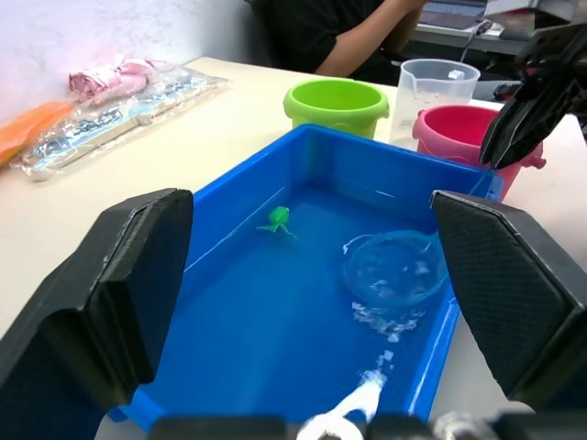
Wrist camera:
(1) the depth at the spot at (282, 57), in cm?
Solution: Roughly 107.9 cm.
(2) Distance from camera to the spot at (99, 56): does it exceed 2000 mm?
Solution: No.
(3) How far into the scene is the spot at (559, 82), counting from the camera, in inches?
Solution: Roughly 8.6 in.
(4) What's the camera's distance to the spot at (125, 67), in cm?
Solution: Roughly 61.2 cm.
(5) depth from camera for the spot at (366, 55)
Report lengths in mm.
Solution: Roughly 1028 mm.
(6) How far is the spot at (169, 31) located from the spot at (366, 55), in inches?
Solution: Roughly 22.0 in.
